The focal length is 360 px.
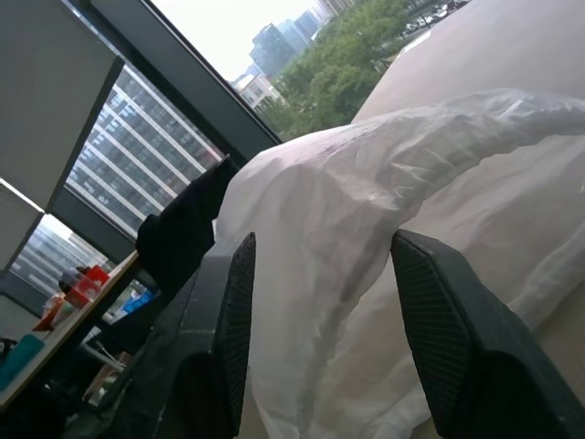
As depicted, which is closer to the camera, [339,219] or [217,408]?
[217,408]

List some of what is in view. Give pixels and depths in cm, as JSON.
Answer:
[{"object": "white drawstring bag", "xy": [366, 202], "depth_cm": 9.3}]

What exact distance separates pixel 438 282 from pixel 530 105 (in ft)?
0.227

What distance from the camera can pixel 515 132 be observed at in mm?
98

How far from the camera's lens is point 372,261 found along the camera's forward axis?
0.090 metres

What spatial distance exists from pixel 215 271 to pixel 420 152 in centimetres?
6.4

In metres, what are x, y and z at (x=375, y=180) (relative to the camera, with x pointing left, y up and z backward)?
(-0.023, 0.011, -0.099)

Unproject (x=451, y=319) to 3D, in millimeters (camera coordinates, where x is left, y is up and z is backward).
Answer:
(-29, -18, -66)

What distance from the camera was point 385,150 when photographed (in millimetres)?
106

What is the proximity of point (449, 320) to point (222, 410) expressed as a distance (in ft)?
0.146

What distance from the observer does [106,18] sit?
969 mm

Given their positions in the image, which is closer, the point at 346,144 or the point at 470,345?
the point at 470,345

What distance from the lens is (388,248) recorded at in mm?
90

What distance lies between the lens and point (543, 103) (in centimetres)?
10.4

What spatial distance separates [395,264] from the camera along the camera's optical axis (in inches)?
3.82

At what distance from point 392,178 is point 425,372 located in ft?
0.158

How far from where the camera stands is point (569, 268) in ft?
0.398
